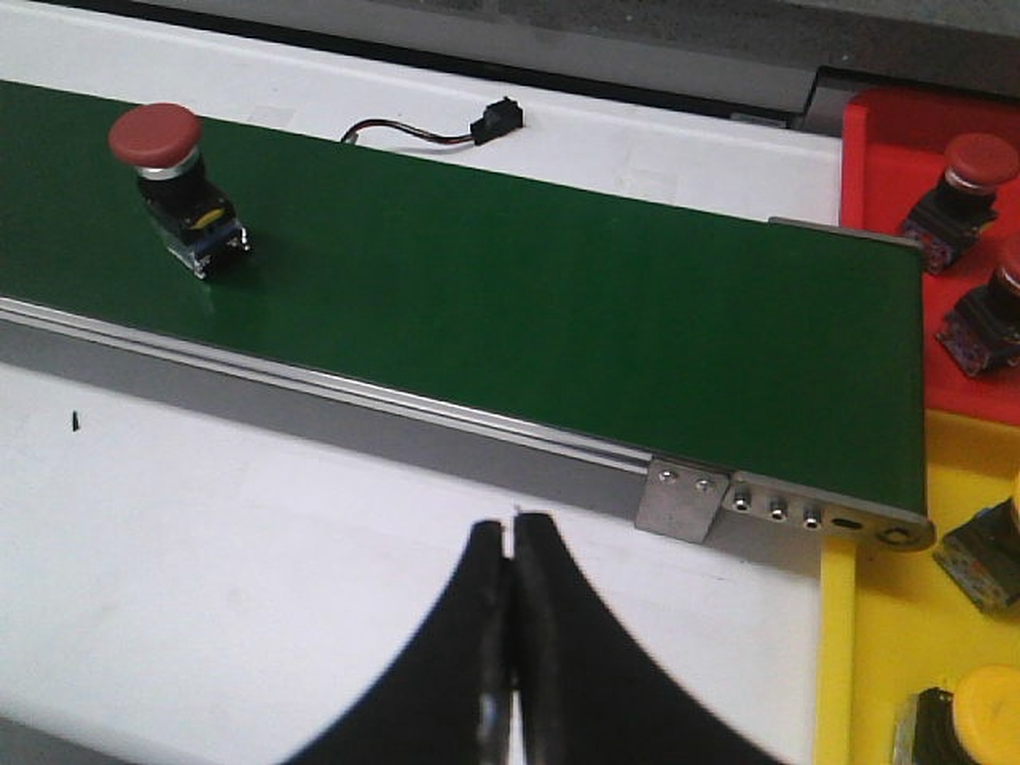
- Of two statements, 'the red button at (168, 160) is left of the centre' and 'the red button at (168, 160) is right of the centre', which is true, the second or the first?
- the first
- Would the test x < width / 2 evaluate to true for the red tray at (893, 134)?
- no
